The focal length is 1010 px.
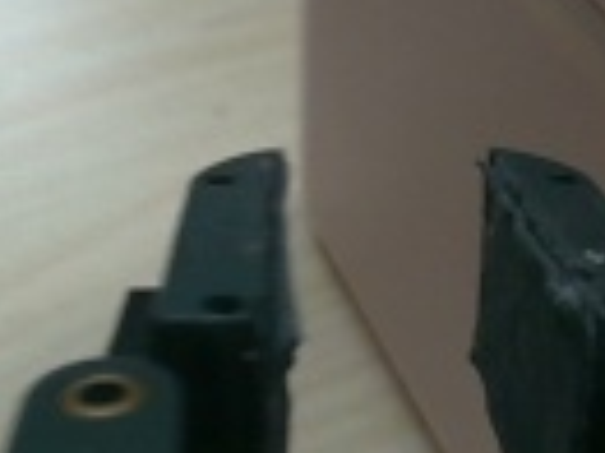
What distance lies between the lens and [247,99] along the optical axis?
0.280 m

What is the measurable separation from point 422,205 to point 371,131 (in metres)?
0.018

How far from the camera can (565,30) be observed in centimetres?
10.8

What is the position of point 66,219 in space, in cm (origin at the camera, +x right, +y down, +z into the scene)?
(-5.9, -0.2, 25.0)

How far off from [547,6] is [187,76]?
187 millimetres

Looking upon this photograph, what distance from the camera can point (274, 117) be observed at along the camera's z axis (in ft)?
0.905

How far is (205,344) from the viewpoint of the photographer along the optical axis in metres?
0.075

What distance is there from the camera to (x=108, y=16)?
0.992ft

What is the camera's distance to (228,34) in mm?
298

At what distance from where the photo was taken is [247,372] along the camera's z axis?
75mm

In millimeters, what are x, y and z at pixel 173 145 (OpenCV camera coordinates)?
(-35, -22, 268)

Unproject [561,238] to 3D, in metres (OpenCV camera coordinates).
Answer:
(0.022, 0.001, 0.085)

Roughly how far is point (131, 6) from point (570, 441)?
0.255 m

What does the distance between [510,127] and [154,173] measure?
140 mm

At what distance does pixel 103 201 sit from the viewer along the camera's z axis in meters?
0.255

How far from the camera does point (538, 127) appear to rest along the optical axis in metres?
0.129
